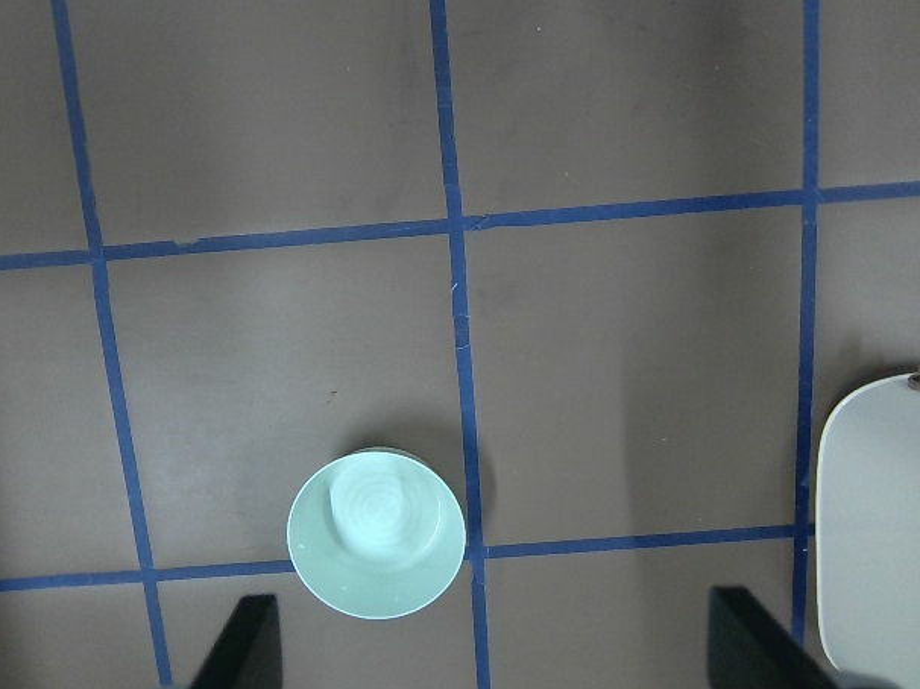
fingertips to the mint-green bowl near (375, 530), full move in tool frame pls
Left 5.9cm, down 10.5cm, forward 33.9cm

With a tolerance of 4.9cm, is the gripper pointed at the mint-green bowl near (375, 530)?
No

